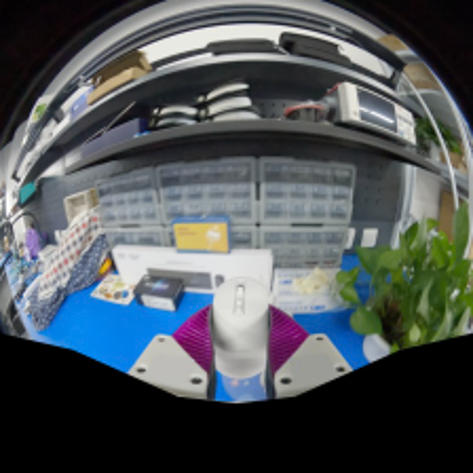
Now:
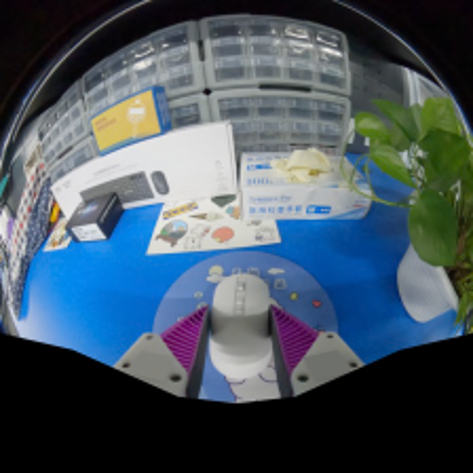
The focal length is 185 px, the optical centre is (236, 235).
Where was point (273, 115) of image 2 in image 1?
[296, 244]
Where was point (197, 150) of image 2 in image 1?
[249, 268]
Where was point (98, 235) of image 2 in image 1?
[167, 307]
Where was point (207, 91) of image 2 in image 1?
[258, 225]
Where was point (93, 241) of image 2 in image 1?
[160, 310]
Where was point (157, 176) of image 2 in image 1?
[219, 278]
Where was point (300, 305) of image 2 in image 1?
hidden
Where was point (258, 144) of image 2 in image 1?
[285, 262]
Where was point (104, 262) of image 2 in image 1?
[175, 327]
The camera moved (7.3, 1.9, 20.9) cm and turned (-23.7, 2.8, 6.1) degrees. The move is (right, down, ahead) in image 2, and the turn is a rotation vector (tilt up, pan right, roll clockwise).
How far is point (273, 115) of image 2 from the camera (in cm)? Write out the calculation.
Same point in image 1: (296, 244)
Lens distortion: too large to triangulate
Estimated depth ≈ 29.0 cm
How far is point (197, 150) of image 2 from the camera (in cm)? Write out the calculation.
Same point in image 1: (249, 268)
Lens distortion: too large to triangulate
Estimated depth ≈ 28.0 cm
